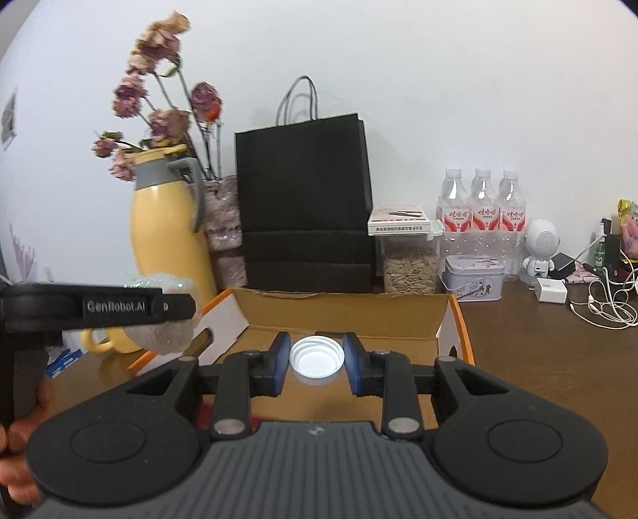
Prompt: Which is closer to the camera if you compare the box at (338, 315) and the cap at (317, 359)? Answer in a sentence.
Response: Measured from the camera, the closer of the box at (338, 315) and the cap at (317, 359) is the cap.

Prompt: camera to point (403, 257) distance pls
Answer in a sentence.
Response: The distance between the lens and point (403, 257) is 19.9 in.

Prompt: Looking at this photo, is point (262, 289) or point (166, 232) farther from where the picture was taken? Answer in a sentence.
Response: Out of point (262, 289) and point (166, 232), the one further from the camera is point (262, 289).

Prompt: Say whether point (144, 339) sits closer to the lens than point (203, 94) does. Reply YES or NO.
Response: YES

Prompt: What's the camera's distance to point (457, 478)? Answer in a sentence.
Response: The depth at point (457, 478) is 1.5 in.

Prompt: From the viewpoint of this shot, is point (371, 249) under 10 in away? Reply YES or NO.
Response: NO

